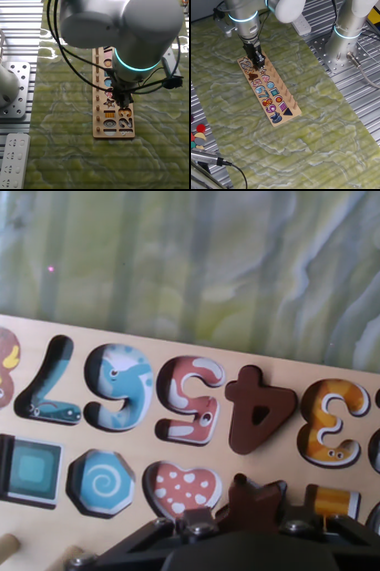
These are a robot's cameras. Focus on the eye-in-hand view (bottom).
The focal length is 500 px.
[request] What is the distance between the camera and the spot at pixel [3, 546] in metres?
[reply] The photo places the spot at pixel [3, 546] at a depth of 0.289 m.
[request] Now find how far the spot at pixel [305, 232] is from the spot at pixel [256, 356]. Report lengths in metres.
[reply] The straight-line distance between the spot at pixel [256, 356] and the spot at pixel [305, 232] is 0.071 m.
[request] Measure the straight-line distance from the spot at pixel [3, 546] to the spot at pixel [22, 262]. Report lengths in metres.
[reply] The real-world distance between the spot at pixel [3, 546] and the spot at pixel [22, 262] is approximately 0.155 m.
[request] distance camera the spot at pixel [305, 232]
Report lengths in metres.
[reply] Seen from the camera, the spot at pixel [305, 232] lies at a depth of 0.261 m.
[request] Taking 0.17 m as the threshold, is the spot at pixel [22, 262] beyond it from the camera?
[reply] Yep.
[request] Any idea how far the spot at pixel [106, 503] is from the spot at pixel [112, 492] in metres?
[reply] As the crow flies, the spot at pixel [106, 503] to the spot at pixel [112, 492] is 0.007 m.
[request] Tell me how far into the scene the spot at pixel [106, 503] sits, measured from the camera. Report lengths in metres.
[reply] The spot at pixel [106, 503] is at a depth of 0.290 m.
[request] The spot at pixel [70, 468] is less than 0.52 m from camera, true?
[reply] Yep.
